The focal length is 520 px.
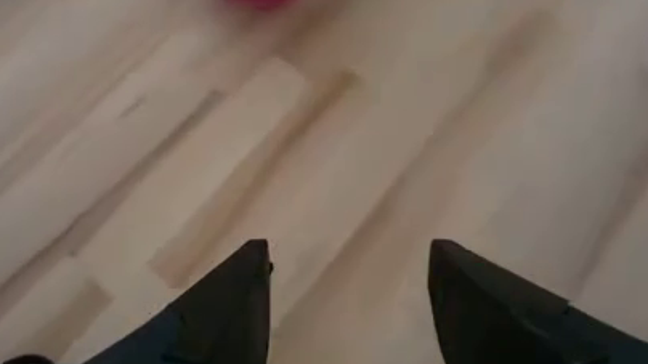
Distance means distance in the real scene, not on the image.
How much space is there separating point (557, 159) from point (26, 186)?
0.379m

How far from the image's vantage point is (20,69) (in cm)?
38.5

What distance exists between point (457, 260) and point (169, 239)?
289mm

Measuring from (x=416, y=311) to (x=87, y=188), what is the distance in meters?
0.240

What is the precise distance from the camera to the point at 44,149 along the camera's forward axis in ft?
1.198

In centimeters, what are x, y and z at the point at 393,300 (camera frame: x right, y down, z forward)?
(4.5, 7.8, 34.4)

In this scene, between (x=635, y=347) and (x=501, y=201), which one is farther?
(x=501, y=201)

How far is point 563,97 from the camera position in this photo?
0.398 meters

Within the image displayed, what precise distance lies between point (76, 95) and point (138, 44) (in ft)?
0.201

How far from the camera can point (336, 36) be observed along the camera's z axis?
40.5 cm

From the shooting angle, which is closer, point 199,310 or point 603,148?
point 199,310

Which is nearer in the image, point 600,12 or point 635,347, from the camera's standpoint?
point 635,347

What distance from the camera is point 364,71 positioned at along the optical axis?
397 mm

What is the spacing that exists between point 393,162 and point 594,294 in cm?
16.0

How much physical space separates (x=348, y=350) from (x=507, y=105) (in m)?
0.214

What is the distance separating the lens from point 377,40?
0.406 meters

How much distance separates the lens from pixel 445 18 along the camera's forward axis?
0.416m

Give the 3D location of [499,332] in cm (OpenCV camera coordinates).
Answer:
(2.4, 2.1, 7.3)

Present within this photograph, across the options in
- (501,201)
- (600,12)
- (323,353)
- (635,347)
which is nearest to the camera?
(635,347)

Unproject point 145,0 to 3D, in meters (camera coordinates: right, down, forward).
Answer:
(-0.144, -0.146, 0.409)

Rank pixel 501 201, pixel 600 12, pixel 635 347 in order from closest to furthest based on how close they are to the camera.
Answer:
pixel 635 347, pixel 501 201, pixel 600 12

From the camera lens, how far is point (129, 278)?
340 millimetres

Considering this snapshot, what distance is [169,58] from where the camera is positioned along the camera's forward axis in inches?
15.46
